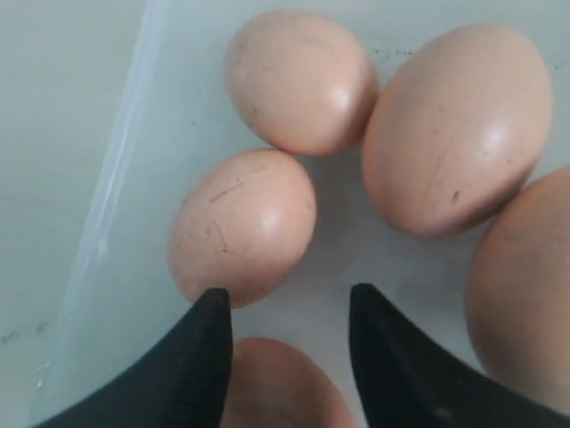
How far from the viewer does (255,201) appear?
0.123 metres

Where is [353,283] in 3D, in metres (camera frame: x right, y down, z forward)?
(0.024, 0.030, 0.152)

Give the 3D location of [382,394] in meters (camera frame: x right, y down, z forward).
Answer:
(0.020, 0.040, 0.090)

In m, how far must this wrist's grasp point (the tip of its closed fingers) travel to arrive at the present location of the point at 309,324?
0.040

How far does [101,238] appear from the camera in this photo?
0.209m

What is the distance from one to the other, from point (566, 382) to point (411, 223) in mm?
45

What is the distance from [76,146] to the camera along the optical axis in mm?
227

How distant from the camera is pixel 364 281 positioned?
0.151 m

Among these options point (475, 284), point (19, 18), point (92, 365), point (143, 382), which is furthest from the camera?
point (19, 18)

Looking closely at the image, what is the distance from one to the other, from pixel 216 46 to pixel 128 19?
62mm

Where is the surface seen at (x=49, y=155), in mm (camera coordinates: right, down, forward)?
(-125, -22, 236)

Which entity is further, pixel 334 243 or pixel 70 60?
pixel 70 60

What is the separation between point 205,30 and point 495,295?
0.539 feet

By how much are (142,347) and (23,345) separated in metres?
0.078

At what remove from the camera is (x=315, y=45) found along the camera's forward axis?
0.123 meters

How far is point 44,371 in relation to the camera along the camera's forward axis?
0.211 m

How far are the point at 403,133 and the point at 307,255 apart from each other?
6.9 cm

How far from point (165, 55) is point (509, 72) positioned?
0.158m

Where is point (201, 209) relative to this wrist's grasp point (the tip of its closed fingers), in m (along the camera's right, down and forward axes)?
(-0.026, -0.030, 0.009)

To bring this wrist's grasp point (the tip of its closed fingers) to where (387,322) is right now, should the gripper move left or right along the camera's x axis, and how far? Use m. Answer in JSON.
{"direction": "right", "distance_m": 0.021}

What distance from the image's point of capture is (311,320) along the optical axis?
0.157 meters

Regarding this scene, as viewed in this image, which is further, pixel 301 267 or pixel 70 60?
pixel 70 60

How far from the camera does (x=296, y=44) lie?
0.124 meters

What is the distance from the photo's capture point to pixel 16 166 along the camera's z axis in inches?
9.71

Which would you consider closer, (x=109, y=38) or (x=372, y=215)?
(x=372, y=215)

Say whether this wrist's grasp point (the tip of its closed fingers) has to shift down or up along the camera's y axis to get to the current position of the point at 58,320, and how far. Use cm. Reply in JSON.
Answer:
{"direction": "down", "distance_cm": 2.6}

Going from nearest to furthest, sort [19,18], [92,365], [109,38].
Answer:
1. [92,365]
2. [109,38]
3. [19,18]
